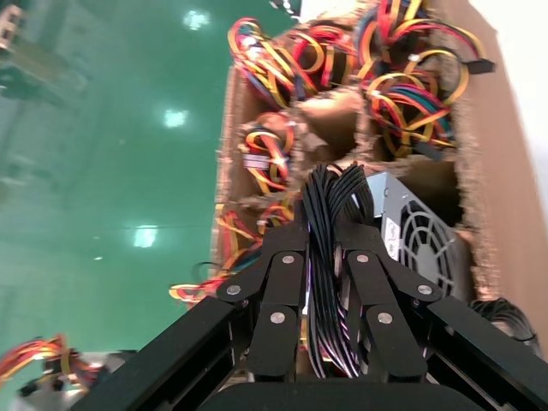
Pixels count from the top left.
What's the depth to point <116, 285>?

About 223.4 cm from the camera.

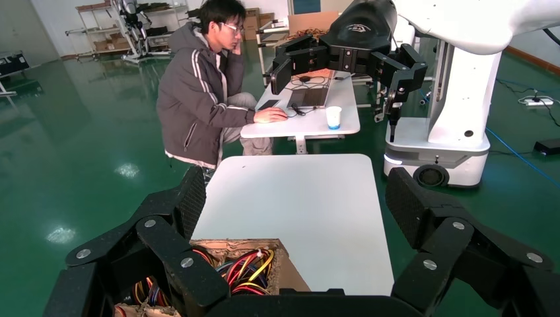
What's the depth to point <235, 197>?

About 80.5 cm from the camera.

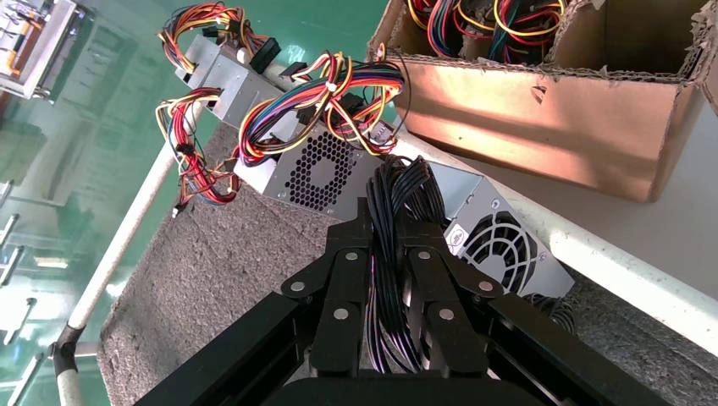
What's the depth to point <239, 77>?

About 40.5 cm from the camera.

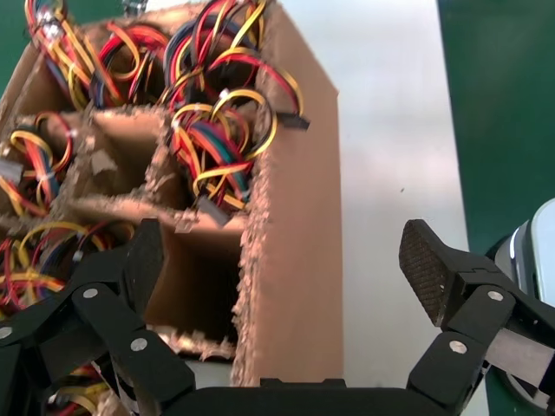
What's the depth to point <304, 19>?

About 63.3 cm from the camera.

